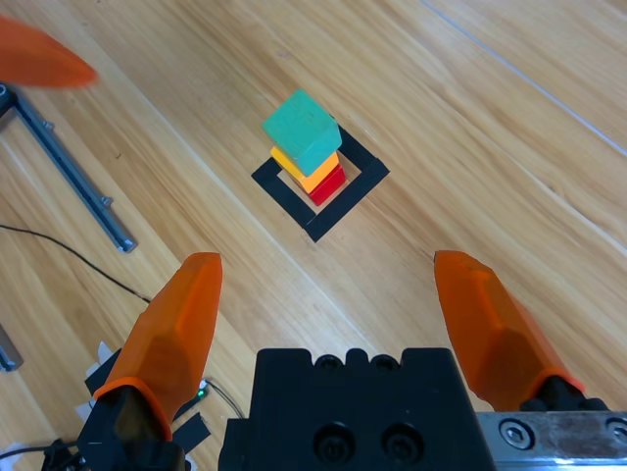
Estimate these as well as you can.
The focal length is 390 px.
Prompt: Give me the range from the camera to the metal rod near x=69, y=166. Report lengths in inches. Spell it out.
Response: seventeen inches

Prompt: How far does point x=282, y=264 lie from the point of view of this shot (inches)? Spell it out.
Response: fifteen inches

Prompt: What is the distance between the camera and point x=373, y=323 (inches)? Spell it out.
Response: fourteen inches

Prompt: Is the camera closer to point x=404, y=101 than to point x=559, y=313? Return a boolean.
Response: false

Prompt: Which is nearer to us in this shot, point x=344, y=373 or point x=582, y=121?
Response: point x=344, y=373

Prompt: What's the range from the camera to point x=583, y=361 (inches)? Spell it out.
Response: thirteen inches

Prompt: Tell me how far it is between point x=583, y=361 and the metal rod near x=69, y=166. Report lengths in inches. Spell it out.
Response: twenty-two inches

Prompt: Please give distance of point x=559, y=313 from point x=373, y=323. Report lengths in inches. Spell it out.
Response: six inches

